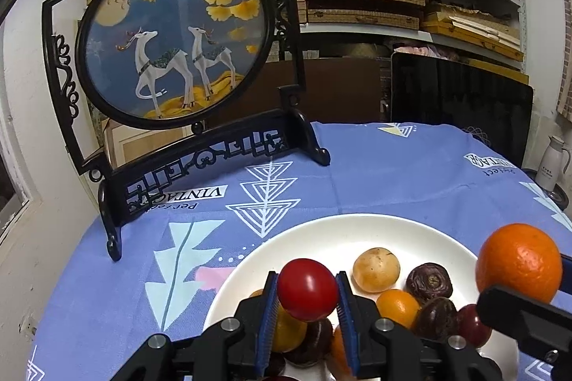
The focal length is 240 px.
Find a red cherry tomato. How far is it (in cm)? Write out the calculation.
Position in the image: (307, 289)
Edges: (277, 290), (338, 290)
Apparent size = 338 − 277 = 61 px
True size ≈ 2.7 cm
Distance = focal length × true size ÷ apparent size = 240 × 2.7 ÷ 61 = 10.6 cm
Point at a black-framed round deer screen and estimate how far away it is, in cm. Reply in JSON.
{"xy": [171, 46], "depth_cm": 23.5}
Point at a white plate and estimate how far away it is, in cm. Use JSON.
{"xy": [309, 236], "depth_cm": 23.9}
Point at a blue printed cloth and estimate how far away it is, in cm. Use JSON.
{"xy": [388, 180], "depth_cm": 36.4}
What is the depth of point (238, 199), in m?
0.349
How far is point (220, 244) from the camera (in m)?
0.275
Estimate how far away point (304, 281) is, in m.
0.102
